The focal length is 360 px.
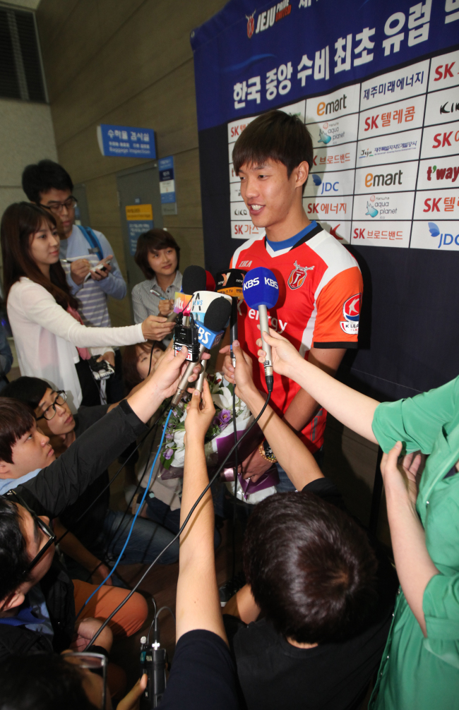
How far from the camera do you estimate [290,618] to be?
625 millimetres

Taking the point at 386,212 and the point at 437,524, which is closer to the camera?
the point at 437,524

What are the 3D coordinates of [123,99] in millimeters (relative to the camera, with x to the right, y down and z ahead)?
(-984, -2370, 3344)

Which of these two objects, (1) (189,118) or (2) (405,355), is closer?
(2) (405,355)

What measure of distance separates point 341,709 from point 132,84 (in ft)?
13.2

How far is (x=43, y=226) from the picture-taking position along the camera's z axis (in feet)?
5.64

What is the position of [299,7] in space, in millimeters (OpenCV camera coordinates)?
(303, -1513, 1571)

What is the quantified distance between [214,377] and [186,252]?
1749 mm

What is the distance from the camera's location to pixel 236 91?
201 cm

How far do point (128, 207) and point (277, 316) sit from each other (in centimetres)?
298

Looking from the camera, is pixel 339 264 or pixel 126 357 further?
pixel 126 357

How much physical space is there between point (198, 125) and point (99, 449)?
88.6 inches

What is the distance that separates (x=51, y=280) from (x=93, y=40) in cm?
338

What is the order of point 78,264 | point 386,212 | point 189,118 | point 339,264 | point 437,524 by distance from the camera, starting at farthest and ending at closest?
point 189,118
point 78,264
point 386,212
point 339,264
point 437,524

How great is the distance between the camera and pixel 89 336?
158 cm

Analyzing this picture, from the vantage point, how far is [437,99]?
1210 mm

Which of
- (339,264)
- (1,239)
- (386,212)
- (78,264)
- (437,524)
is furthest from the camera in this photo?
(78,264)

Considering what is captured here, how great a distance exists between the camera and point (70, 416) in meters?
1.59

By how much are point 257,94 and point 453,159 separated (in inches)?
45.6

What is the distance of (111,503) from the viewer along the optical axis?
2277 millimetres

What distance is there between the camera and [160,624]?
1568mm

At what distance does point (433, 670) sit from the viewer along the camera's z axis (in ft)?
2.17

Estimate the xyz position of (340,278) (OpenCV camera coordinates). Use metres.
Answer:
(0.36, -0.25, 1.17)
